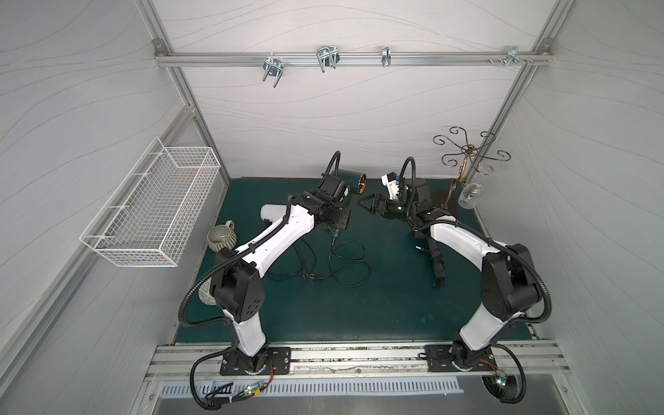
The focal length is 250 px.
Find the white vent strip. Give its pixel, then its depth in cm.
(205, 388), 71.2 cm
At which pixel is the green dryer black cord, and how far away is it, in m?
(312, 278), 0.914 m
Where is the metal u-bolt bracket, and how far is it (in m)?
(328, 56), 0.790 m
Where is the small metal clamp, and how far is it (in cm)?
(386, 57), 80.0 cm
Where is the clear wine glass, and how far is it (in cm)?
(470, 194), 87.4 cm
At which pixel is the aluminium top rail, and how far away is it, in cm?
(163, 59), 79.1 cm
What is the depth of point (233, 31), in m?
0.791
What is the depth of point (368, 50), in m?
0.830
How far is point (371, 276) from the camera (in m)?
0.929
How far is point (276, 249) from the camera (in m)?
0.514
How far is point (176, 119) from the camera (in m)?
0.880
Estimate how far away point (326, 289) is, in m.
0.905
